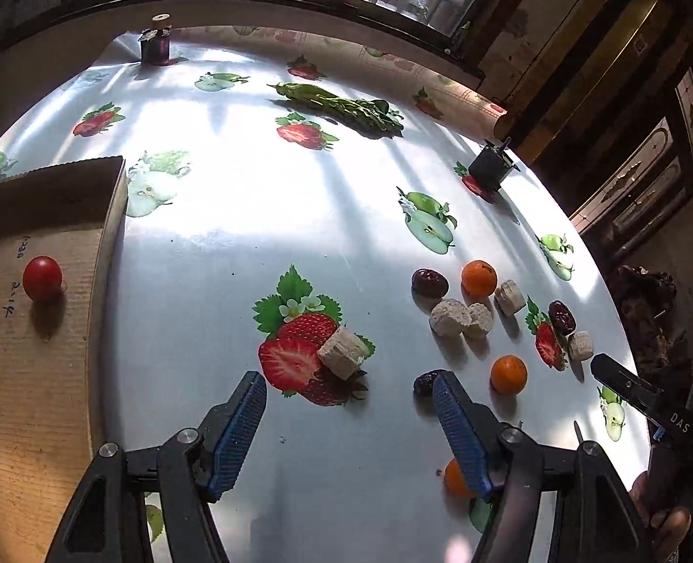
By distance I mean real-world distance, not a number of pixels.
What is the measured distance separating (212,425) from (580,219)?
3136 millimetres

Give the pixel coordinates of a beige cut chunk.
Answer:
[341,359]

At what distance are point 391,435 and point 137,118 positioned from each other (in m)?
0.398

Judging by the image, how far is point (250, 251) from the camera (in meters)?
0.198

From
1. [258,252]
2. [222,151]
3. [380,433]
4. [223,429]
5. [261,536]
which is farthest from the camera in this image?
[222,151]

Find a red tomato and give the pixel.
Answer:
(42, 277)

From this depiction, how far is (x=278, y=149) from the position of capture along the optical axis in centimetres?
27.5

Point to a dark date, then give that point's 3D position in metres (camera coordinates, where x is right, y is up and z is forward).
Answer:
[425, 383], at (0.049, -0.063, 0.173)

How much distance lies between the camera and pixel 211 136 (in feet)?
0.839

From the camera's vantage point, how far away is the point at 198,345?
0.152 metres

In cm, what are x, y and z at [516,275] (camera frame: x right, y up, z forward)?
(19.9, 1.0, 30.8)

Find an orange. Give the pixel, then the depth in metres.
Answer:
(508, 373), 0.195 metres

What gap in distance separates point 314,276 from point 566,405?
287 mm

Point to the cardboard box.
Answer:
(29,358)

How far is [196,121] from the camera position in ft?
0.865

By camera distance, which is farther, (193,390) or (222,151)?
(222,151)

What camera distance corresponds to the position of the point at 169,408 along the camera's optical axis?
0.126m

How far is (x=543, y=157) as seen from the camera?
1050mm

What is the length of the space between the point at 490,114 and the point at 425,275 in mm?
590

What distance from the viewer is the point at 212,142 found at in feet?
0.823

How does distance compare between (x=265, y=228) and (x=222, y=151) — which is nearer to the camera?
(x=265, y=228)

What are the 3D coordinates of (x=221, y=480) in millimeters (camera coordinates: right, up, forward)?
(-34, -53, 61)
